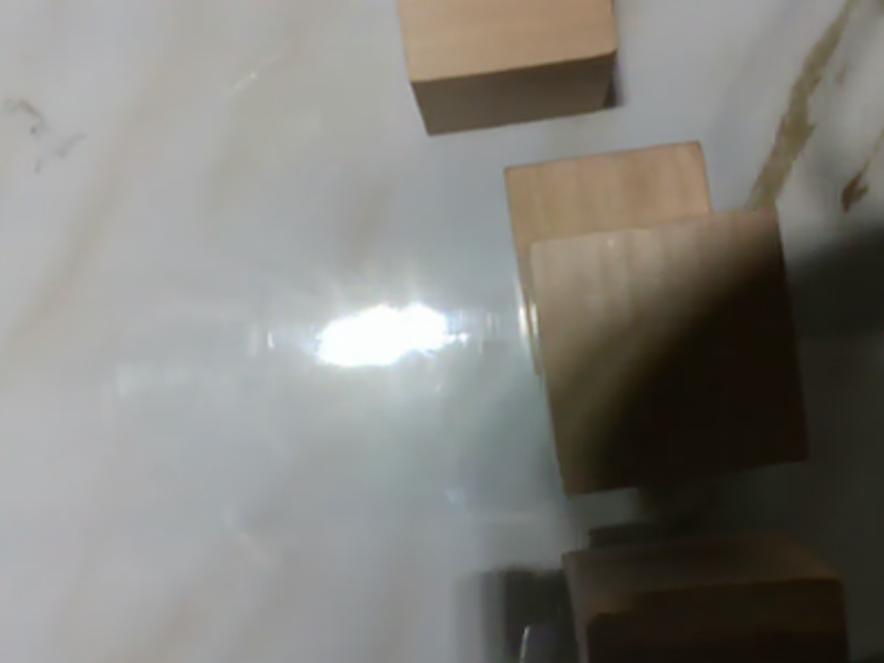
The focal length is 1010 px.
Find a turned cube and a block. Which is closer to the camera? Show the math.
Turned cube: at (708, 612), depth ≈ 19.1 cm
Block: at (510, 56), depth ≈ 23.8 cm
Compare the depths: 19.1 < 23.8
Closer: turned cube
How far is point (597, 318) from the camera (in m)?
0.195
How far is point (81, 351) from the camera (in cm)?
28.2
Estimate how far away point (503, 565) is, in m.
0.288
